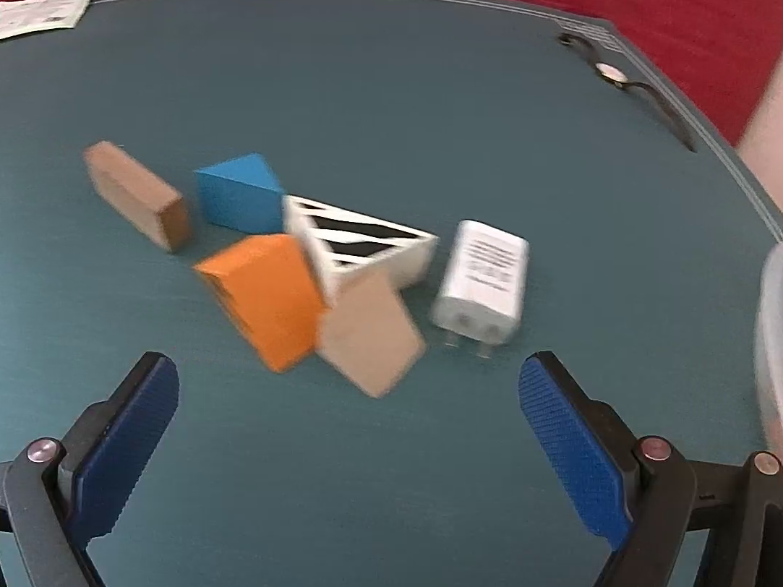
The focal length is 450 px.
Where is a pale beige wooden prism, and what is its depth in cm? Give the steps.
Position in the image: (367, 333)
Edge pixels: (338, 369), (400, 298)
Size in pixels = sqrt((400 - 338)**2 + (369 - 298)**2) = 94 px
True size ~ 3.4 cm
Distance = focal length * true size / size in pixels = 450 * 3.4 / 94 = 16.3 cm
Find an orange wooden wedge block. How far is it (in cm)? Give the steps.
Position in the image: (262, 281)
Edge pixels: (237, 243), (313, 350)
Size in pixels = sqrt((313 - 237)**2 + (350 - 243)**2) = 131 px
True size ~ 4.8 cm
Distance = focal length * true size / size in pixels = 450 * 4.8 / 131 = 16.5 cm
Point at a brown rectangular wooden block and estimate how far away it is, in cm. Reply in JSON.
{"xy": [142, 196], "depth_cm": 16.5}
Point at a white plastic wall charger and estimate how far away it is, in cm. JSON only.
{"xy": [479, 297], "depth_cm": 15.8}
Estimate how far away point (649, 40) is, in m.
0.505
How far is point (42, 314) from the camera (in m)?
0.154
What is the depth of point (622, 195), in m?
0.244
